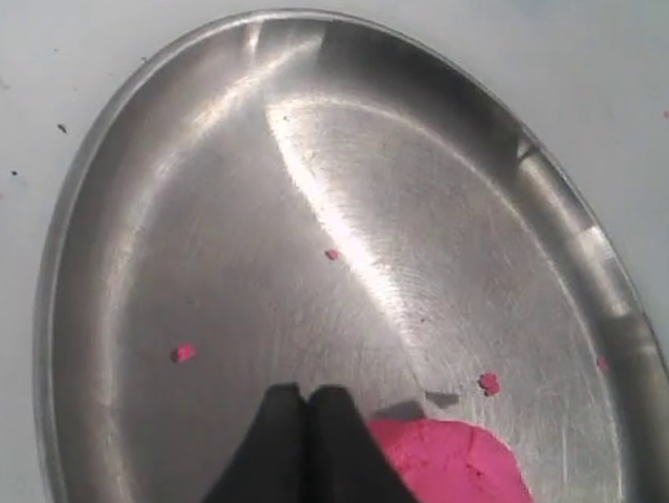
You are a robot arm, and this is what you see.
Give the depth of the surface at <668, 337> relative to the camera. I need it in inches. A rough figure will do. 14 inches.
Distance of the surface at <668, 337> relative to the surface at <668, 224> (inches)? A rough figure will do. 3 inches.
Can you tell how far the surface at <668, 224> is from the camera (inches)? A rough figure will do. 16 inches.
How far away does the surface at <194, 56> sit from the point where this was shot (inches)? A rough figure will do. 9 inches.
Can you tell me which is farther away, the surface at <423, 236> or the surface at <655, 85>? The surface at <655, 85>.
